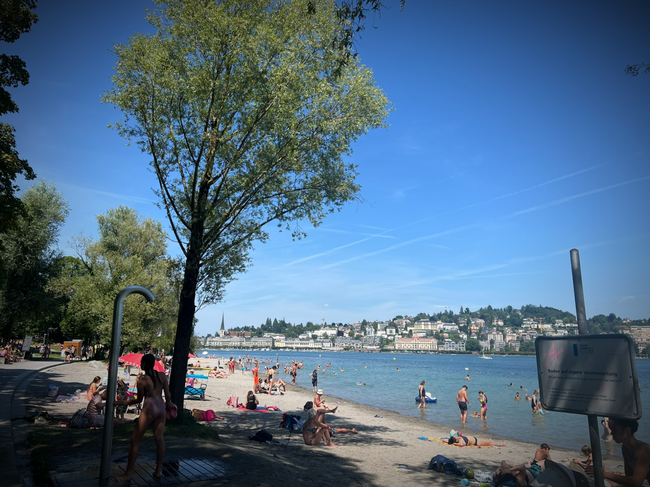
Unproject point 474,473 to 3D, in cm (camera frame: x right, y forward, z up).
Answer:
(349, 962, -539)

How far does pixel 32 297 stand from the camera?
29656mm

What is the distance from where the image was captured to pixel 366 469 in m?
9.32

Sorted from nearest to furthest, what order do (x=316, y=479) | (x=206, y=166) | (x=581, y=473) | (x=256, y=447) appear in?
(x=581, y=473) → (x=316, y=479) → (x=256, y=447) → (x=206, y=166)

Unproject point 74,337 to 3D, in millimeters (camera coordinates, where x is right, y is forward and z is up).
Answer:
(-32051, 52500, -12011)

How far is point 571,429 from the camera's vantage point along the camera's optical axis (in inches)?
814

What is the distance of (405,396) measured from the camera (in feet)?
117

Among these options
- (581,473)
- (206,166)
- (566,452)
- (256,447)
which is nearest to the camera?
(581,473)

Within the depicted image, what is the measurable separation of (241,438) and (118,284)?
2677 cm

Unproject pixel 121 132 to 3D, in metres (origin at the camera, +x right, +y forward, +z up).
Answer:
(-5.85, 11.81, 3.19)

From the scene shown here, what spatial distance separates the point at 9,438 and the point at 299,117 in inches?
397

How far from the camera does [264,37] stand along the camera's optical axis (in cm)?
1161

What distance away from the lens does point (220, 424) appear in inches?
571

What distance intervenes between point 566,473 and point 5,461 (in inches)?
313

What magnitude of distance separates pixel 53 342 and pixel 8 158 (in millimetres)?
64665

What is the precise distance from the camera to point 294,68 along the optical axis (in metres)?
11.8

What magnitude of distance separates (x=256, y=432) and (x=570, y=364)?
11907 mm

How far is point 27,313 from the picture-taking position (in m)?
29.9

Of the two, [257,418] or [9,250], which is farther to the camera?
[9,250]

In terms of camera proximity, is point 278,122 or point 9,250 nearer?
point 278,122

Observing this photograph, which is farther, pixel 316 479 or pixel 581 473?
pixel 316 479

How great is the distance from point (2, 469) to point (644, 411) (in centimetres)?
3957

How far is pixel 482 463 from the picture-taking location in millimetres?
11594
